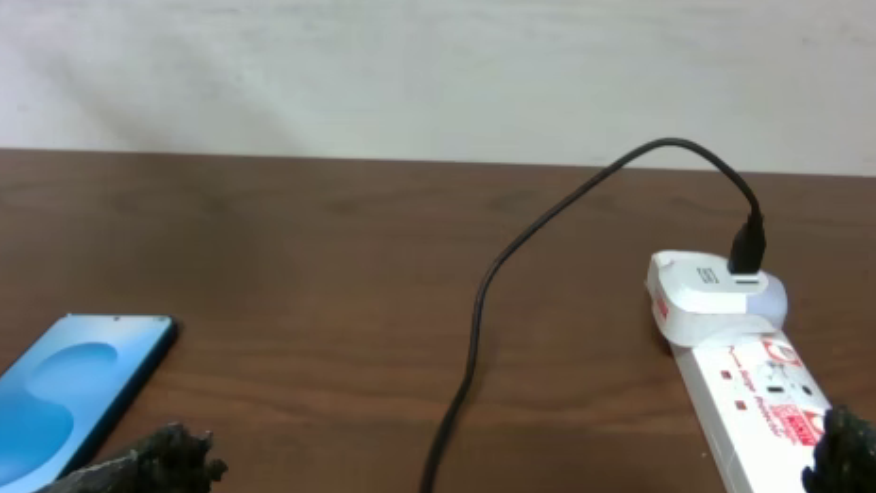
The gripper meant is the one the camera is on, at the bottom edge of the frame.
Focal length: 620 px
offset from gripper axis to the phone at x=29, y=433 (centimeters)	left by 23.3; down by 13.4
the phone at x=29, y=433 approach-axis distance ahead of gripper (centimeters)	16.5
